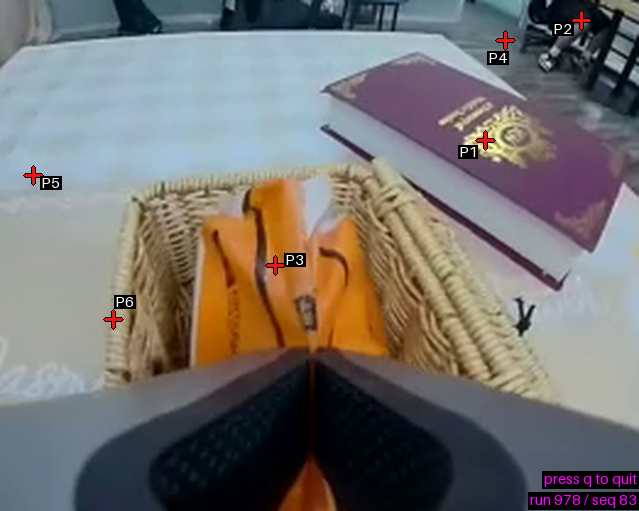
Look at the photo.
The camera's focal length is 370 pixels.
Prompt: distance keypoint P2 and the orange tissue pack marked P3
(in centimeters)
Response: 355.3 cm

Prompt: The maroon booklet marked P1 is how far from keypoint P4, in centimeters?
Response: 366.4 cm

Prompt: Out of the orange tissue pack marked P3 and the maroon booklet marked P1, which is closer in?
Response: the orange tissue pack

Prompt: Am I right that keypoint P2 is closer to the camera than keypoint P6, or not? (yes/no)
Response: no

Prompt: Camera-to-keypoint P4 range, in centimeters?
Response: 293.8 cm

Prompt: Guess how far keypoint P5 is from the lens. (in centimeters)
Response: 29.7 cm

